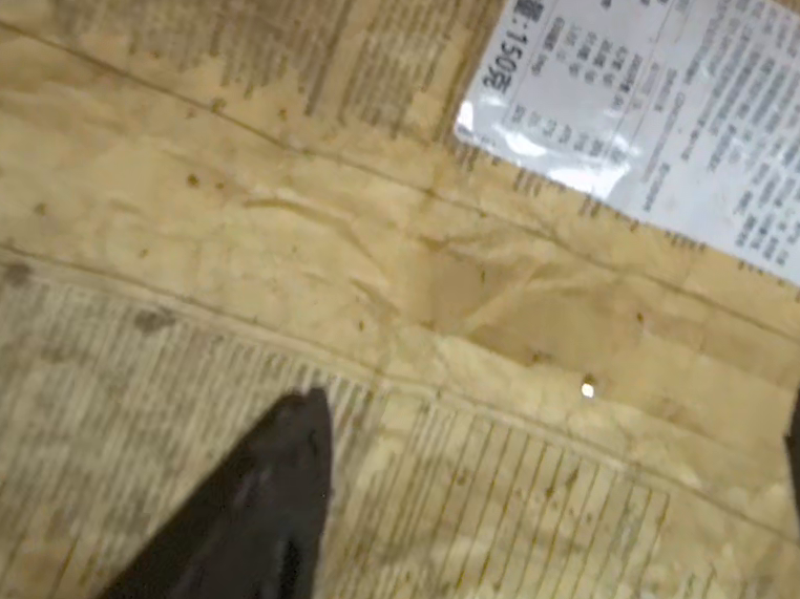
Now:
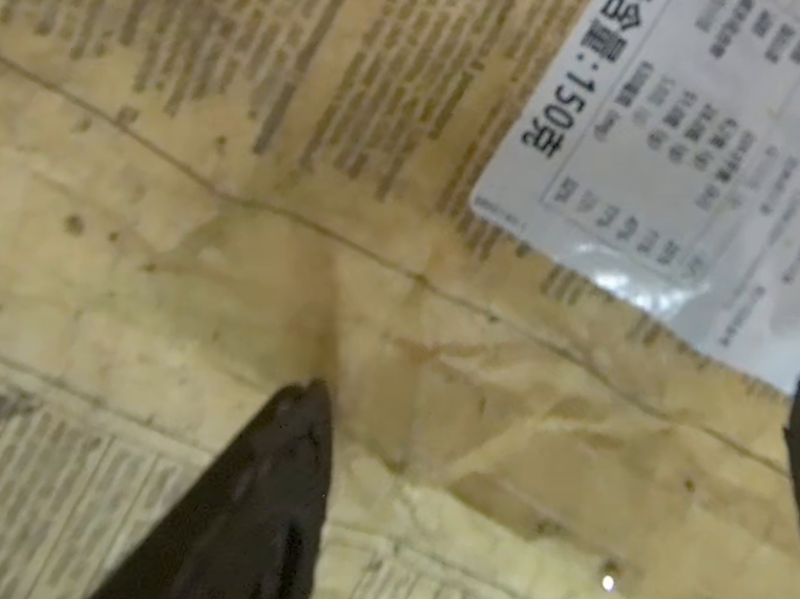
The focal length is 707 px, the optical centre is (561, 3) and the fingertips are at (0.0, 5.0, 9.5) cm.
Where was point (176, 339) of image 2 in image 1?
[268, 256]
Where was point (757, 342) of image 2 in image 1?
[671, 205]
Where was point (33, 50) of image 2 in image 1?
[152, 69]
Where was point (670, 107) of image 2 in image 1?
[580, 46]
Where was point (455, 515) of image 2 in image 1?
[476, 361]
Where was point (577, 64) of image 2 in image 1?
[513, 26]
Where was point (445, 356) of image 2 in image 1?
[453, 244]
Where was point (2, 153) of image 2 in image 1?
[141, 139]
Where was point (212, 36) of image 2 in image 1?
[269, 41]
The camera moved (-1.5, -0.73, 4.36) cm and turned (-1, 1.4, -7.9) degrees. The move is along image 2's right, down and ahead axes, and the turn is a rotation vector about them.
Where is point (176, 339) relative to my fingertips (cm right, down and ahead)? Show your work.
In image 1: (268, 256)
Lens distortion: small
With the camera's turn undone = (268, 256) rotated by (1, -1.4, 7.9) degrees = (218, 201)
Parallax in y = 201 - 339 = -138 px
Pixels from centre = 201 - 3 = 198 px
Depth = (focal length * move down - pixels from centre * move ahead) / parallax = (707 * (-0.73) - 198 * 4.36) / (-138) = (-516.11 - 863.28) / (-138) = -1379.39 / (-138) = 10.0 cm
Right of the camera: about -5.4 cm
Down from the camera: about 4.4 cm
From the fingertips = (right, down, depth) - fingertips = (-5.4, 4.4, 10.0) - (0.0, 5.0, 9.5) = (-5.4, -0.6, 0.5) cm
Is that point where the fingertips would close? no
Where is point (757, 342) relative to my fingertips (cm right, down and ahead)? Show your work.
In image 1: (671, 205)
Lens distortion: small
With the camera's turn undone = (671, 205) rotated by (1, -1.4, 7.9) degrees = (625, 203)
Parallax in y = 203 - 342 = -139 px
Pixels from centre = 203 - 3 = 200 px
Depth = (focal length * move down - pixels from centre * move ahead) / parallax = (707 * (-0.73) - 200 * 4.36) / (-139) = (-516.11 - 872) / (-139) = -1388.11 / (-139) = 10.0 cm
Right of the camera: about 2.8 cm
Down from the camera: about 4.5 cm
From the fingertips = (right, down, depth) - fingertips = (2.8, 4.5, 10.0) - (0.0, 5.0, 9.5) = (2.8, -0.5, 0.5) cm
Is that point where the fingertips would close? maybe
